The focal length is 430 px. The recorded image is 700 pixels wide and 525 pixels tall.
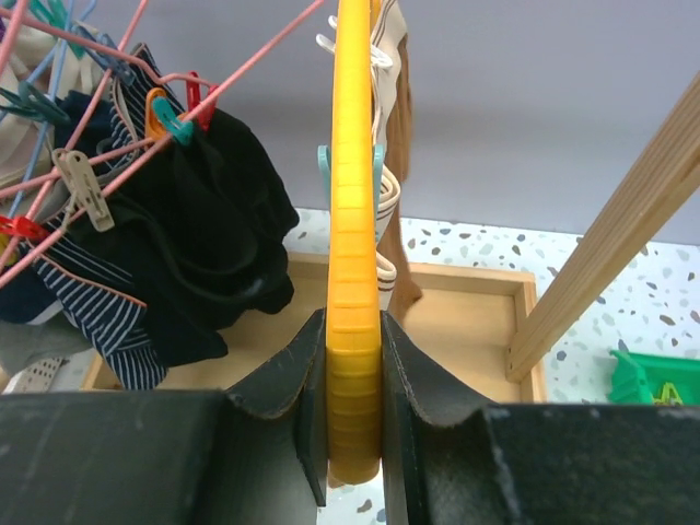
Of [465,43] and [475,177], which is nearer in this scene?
[465,43]

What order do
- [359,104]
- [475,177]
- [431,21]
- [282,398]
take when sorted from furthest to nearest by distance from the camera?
[475,177] → [431,21] → [359,104] → [282,398]

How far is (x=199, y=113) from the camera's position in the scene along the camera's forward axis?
341 mm

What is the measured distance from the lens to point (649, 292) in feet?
2.092

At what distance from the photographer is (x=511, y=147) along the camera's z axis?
56.2 cm

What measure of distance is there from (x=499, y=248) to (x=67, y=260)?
1.885 feet

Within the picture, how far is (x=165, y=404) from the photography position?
3.4 cm

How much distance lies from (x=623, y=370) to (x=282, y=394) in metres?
0.587

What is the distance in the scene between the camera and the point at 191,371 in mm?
581

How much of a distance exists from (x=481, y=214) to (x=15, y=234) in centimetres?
59.0

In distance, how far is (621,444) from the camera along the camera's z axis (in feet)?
0.103

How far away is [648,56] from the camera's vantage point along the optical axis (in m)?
0.436

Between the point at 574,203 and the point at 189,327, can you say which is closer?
the point at 189,327

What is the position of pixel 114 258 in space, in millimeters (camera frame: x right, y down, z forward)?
(-175, -7, 305)

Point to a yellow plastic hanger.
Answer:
(353,164)

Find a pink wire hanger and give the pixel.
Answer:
[245,66]

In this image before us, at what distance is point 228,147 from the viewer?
1.226 feet

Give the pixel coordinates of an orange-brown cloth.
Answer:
(403, 131)

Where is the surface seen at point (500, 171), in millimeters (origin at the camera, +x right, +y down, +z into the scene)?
(199, -137, 602)

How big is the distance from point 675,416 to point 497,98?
0.533 m
